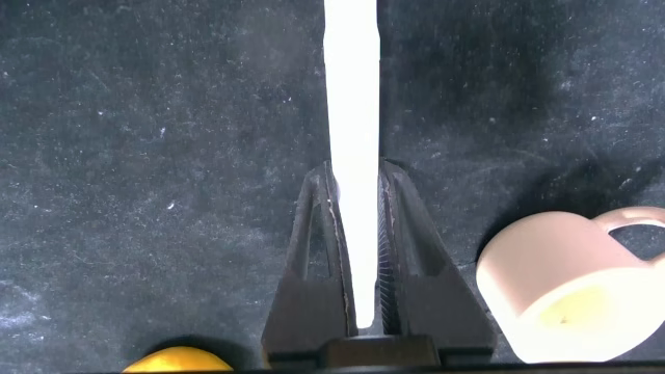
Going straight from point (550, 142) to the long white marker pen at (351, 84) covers 8.1 cm.
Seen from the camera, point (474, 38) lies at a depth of 10.3 cm.
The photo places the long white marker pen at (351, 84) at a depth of 9.7 cm.
